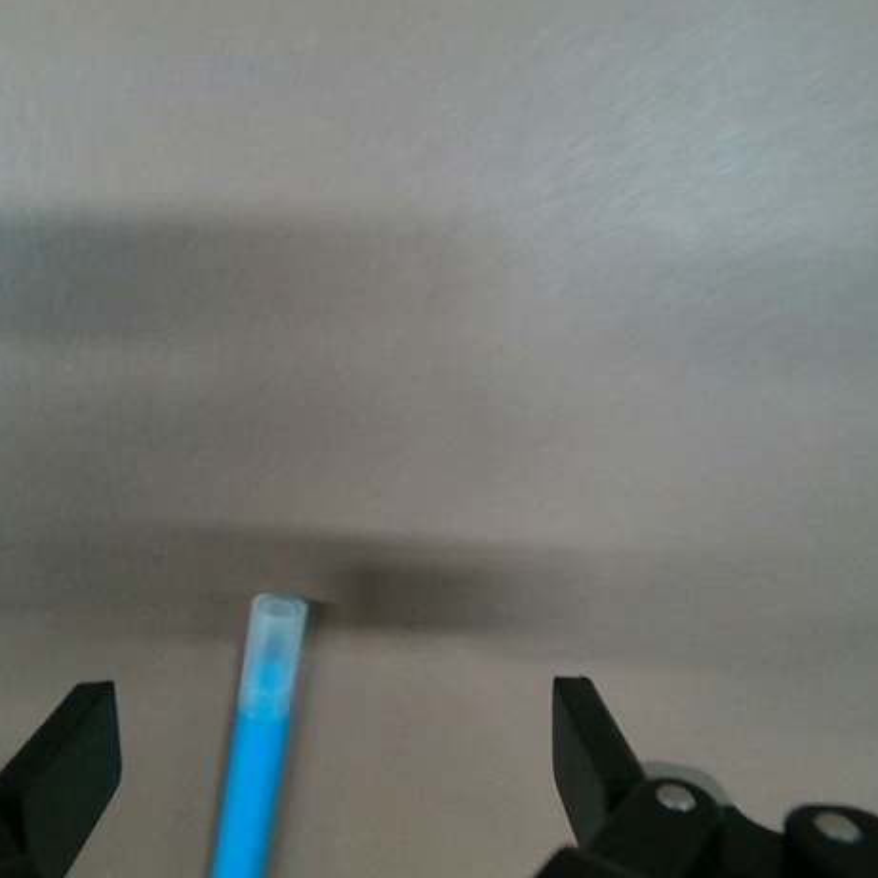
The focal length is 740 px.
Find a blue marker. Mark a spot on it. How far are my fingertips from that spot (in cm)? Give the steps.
Where the fingertips would meet: at (336, 692), depth ≈ 16.4 cm
Blue marker: at (277, 616), depth ≈ 20.8 cm
Ahead = object depth - fingertip depth = 20.8 - 16.4 = 4.4 cm
Right of the fingertips ≈ -2.0 cm
Down from the fingertips ≈ -0.6 cm
Straight-line distance = sqrt(ahead^2 + right^2 + down^2) = sqrt(4.4^2 + (-2.0)^2 + (-0.6)^2) = 4.9 cm
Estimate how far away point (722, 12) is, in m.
0.170
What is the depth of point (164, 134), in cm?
17.9
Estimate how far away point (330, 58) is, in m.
0.174
